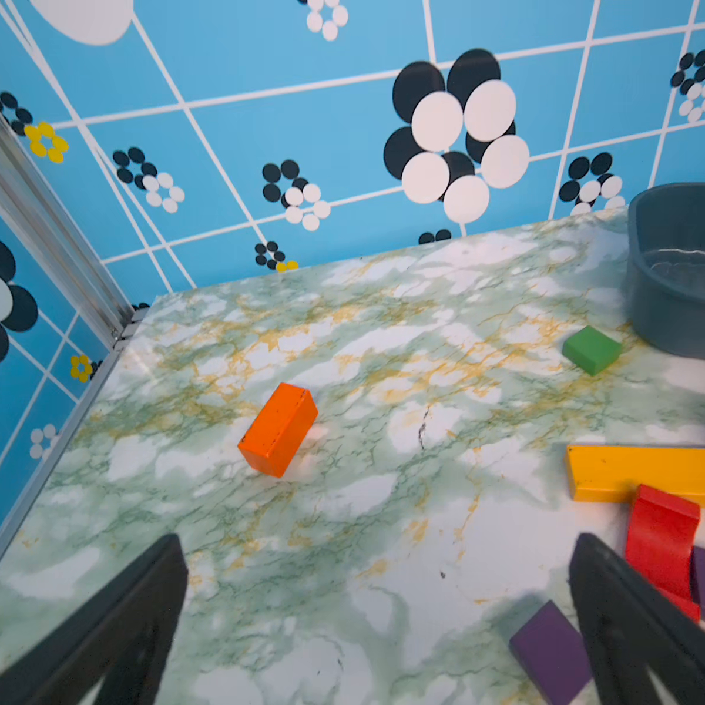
- Would a line sliding down from the top of the photo reach the green block at (591, 348) before the yellow bar?
a: yes
b: no
- a: yes
- Pick true or false: the purple brick at (548, 647) is to the left of the orange block at (279, 429).
a: false
b: true
- a: false
- Suppose the camera faces due south. Is the orange block at (279, 429) on the east or west side of the purple brick at (548, 647)?
a: west
b: east
- b: east
- In the OpenGL convention, where the camera looks down the negative z axis, which object has a z value nearer to zero, the red arch or the green block at (591, 348)?
a: the red arch
b: the green block
- a: the red arch
